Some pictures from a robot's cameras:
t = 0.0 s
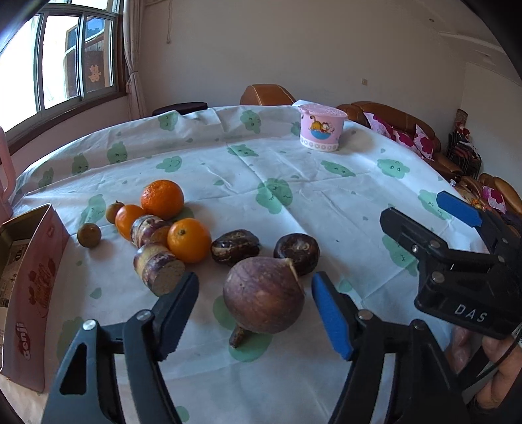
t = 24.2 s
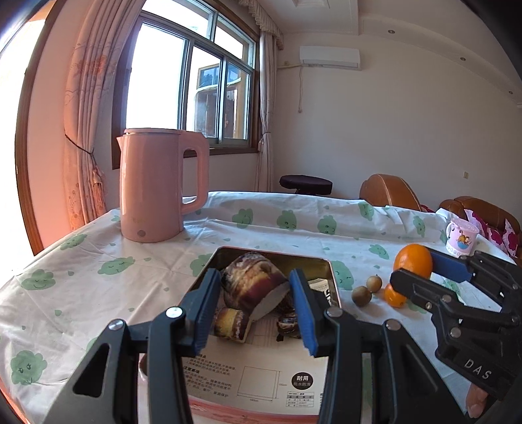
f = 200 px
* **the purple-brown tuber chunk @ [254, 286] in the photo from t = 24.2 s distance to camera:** 10.3 cm
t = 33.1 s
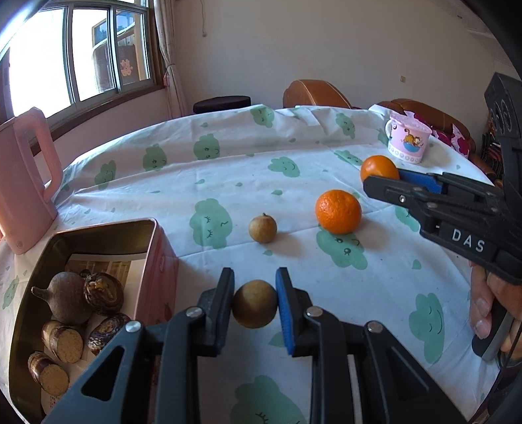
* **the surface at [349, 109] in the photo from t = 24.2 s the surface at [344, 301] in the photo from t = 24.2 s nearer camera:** The surface at [344, 301] in the photo from t = 24.2 s
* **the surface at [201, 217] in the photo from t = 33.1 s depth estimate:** 20.7 cm
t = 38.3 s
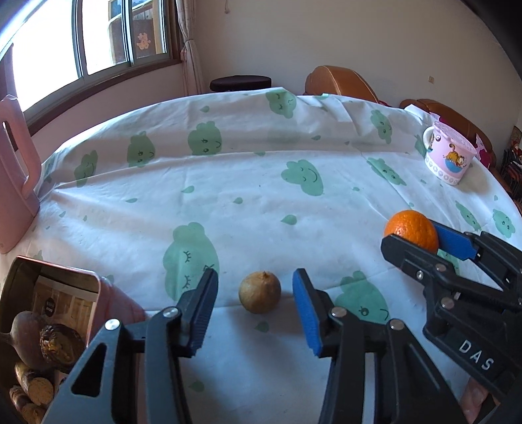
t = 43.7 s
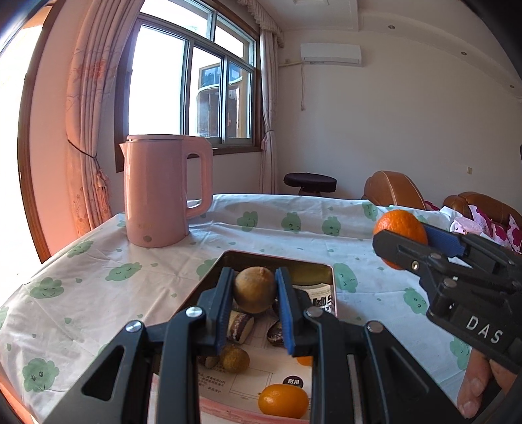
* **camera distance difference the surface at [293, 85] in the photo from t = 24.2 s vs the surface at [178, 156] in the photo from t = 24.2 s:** 191.5 cm
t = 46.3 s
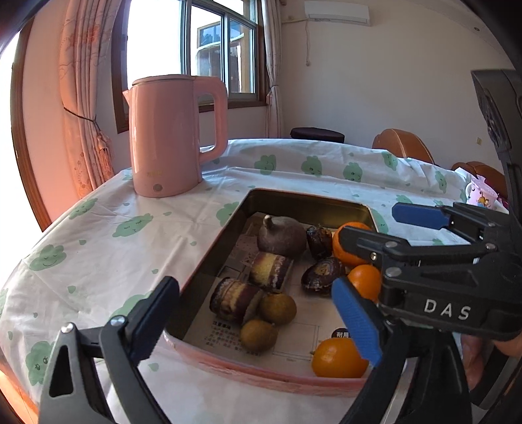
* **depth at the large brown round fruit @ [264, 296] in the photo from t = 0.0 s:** 9.3 cm
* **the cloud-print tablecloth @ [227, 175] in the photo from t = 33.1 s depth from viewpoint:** 27.2 cm
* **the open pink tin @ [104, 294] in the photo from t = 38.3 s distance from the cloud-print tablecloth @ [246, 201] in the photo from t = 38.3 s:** 13.8 cm
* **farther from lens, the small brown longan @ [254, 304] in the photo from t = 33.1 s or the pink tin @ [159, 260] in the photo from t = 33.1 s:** The pink tin
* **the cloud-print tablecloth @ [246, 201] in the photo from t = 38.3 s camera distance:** 18.3 cm
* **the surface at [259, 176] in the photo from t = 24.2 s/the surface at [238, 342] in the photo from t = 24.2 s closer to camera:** The surface at [238, 342] in the photo from t = 24.2 s
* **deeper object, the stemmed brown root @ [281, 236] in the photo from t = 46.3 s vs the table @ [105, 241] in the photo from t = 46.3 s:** The table
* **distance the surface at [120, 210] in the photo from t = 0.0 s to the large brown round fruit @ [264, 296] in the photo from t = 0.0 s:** 15.6 cm
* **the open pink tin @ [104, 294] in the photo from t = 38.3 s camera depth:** 7.2 cm
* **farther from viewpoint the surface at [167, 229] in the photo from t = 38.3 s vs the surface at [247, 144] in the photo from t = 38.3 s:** The surface at [247, 144] in the photo from t = 38.3 s
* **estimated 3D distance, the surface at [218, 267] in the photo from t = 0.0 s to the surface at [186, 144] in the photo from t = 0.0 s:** 28.3 cm
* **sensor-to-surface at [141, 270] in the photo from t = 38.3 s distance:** 12.9 cm
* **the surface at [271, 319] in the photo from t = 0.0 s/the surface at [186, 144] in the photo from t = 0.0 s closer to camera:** The surface at [271, 319] in the photo from t = 0.0 s
